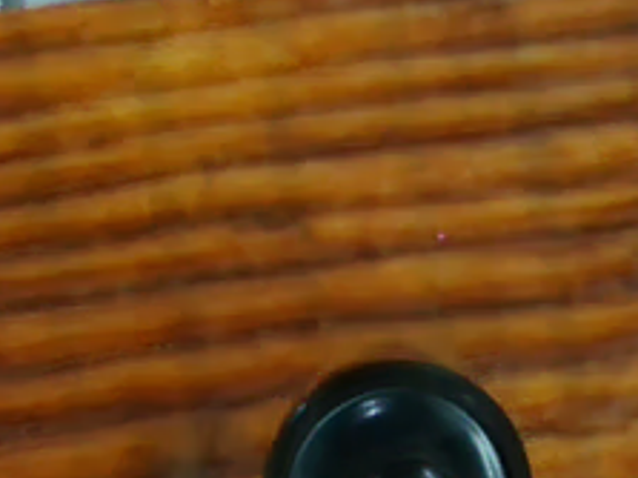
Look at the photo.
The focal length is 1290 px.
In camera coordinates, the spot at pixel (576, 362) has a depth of 417 mm.
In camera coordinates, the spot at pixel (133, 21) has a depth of 428 mm.
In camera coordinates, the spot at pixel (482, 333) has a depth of 419 mm.
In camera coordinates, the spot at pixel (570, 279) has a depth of 418 mm.
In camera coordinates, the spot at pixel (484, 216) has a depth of 420 mm.
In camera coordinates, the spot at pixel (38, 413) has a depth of 428 mm.
